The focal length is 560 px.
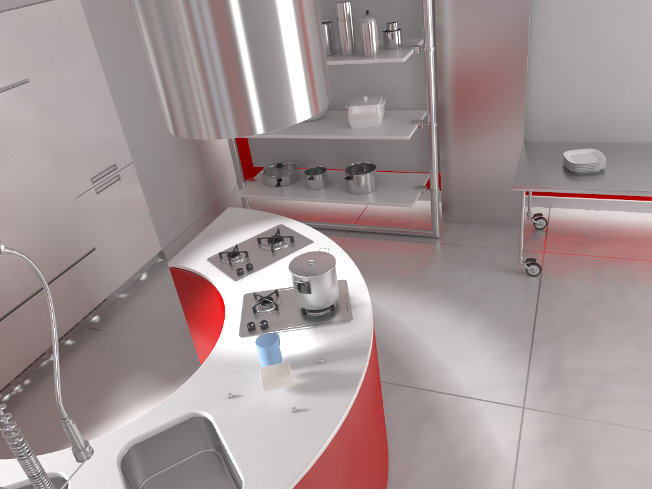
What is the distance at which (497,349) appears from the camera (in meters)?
3.23

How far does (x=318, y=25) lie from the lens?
195 cm

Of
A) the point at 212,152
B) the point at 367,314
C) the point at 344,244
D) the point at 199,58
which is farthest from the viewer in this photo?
the point at 212,152

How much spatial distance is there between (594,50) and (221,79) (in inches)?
110

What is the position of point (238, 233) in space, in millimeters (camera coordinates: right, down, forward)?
(-461, -59, 2976)

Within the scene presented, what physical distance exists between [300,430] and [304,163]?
3338 millimetres

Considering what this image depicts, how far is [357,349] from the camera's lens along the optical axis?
81.3 inches

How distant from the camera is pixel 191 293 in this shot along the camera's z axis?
284 cm

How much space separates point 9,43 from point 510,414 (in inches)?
134

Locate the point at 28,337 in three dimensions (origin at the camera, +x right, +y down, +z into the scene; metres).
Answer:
(-1.85, 0.57, 3.50)

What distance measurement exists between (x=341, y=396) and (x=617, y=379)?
5.91 feet

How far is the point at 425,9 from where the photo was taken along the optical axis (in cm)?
352

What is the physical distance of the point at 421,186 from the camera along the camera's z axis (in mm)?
4211

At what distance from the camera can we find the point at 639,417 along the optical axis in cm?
270

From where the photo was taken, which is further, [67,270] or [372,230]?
[372,230]

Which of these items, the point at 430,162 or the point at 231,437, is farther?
the point at 430,162

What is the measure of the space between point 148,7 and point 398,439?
2.18 metres

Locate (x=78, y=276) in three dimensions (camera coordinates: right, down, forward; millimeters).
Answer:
(-1677, 218, 3827)

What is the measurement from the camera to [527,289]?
3667 millimetres

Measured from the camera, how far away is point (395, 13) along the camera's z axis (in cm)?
394

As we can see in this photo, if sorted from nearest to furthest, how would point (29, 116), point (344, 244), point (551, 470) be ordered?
point (551, 470) < point (29, 116) < point (344, 244)

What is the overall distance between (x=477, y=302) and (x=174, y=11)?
2611 millimetres
